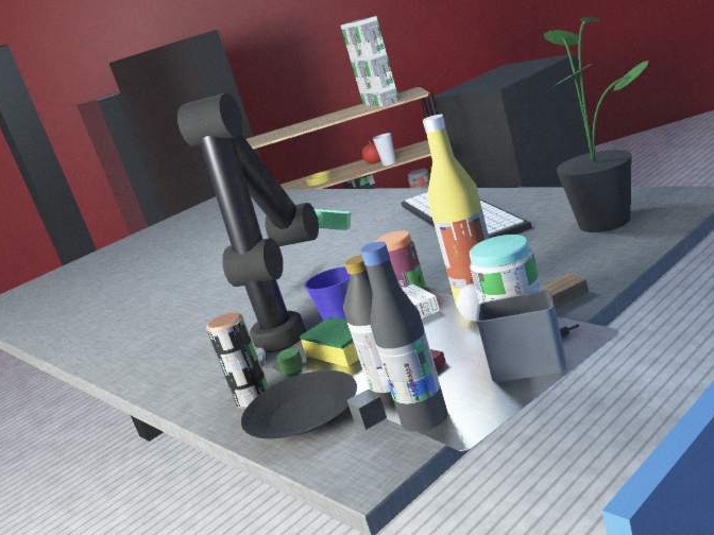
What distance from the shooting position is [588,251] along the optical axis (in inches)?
49.98

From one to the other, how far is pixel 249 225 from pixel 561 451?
1209 millimetres

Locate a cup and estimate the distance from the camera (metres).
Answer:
(330,295), 1.245 metres

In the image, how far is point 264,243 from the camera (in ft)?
3.981

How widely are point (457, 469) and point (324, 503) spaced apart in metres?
1.288

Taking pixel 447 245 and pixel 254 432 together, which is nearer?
pixel 254 432

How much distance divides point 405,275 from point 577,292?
29.5 centimetres

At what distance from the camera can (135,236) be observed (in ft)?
7.837

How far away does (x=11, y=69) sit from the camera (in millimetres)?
2349

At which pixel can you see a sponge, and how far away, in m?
[330,342], 1.134 m

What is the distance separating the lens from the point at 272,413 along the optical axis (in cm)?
105.2

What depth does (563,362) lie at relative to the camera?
94.2cm

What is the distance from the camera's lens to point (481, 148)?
9.579ft

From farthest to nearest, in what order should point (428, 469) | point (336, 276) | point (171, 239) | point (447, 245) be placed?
1. point (171, 239)
2. point (336, 276)
3. point (447, 245)
4. point (428, 469)

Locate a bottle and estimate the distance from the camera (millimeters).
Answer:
(403, 346), 874 millimeters

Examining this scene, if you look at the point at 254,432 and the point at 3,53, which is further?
the point at 3,53

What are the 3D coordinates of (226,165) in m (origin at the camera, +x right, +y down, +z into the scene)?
(-0.202, -0.159, 1.184)

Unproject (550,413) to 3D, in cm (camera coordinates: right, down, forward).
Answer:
(55.8, 42.1, 218.7)

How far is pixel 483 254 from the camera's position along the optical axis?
1.004 m

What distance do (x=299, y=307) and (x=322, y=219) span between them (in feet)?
0.614
